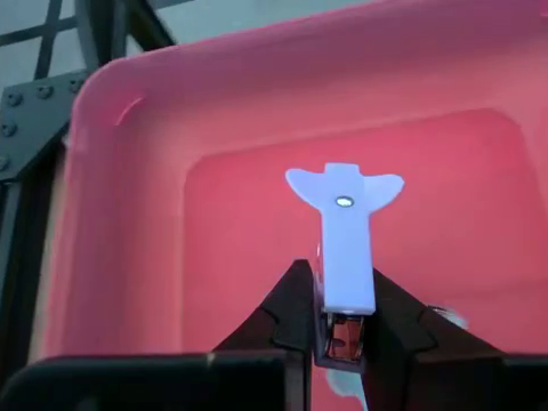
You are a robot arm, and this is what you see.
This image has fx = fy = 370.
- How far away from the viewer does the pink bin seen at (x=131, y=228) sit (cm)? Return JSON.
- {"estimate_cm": 16.4}
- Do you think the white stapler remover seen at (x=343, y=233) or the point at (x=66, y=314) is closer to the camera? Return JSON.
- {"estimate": "white stapler remover seen at (x=343, y=233)"}
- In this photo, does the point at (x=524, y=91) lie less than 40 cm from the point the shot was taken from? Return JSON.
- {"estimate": true}
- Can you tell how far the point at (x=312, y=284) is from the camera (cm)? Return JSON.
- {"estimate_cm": 8.8}
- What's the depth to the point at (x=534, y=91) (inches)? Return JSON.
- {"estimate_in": 6.3}
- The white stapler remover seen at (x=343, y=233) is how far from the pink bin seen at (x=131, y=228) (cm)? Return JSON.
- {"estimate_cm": 10.9}
